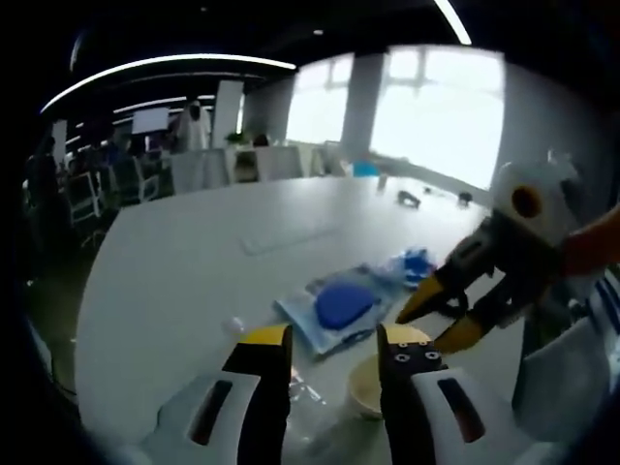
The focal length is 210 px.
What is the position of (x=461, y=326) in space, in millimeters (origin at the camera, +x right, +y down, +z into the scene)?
(95, 64, 116)

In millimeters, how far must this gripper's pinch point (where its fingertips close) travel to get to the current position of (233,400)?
86

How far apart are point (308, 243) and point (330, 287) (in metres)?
0.177

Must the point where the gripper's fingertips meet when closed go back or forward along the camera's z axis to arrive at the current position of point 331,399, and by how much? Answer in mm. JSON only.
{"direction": "forward", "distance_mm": 64}

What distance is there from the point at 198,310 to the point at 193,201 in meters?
0.573

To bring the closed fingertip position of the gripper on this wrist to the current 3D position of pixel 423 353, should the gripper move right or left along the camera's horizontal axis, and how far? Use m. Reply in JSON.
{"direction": "right", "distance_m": 0.043}

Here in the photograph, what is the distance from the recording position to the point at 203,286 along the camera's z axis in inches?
12.50

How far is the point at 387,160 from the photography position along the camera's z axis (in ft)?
8.512

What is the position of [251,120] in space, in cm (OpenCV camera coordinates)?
(-221.4, -330.9, 481.8)

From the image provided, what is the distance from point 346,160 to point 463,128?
1.444 m

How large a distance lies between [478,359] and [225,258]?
0.529m

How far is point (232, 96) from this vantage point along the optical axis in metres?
4.001

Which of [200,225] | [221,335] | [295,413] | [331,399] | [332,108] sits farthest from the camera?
[332,108]

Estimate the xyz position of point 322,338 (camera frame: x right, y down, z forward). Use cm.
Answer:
(-1.1, 13.7, 25.7)

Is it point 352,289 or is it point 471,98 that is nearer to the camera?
point 352,289

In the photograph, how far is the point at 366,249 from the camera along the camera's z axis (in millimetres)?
520

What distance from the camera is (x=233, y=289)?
33.0 cm

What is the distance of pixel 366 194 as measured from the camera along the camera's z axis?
3.389 ft

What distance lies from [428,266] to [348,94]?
129.31 inches

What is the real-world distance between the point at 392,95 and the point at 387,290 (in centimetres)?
286.0

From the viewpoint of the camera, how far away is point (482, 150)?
5.354ft

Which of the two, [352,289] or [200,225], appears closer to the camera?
[352,289]

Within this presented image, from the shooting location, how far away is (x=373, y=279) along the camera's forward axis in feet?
1.271

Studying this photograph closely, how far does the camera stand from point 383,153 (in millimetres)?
2614

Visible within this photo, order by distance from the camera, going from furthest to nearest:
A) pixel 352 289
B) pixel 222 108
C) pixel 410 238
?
1. pixel 222 108
2. pixel 410 238
3. pixel 352 289

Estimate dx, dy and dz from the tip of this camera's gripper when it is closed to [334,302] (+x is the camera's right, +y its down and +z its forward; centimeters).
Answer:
(1.0, 5.5, 20.0)
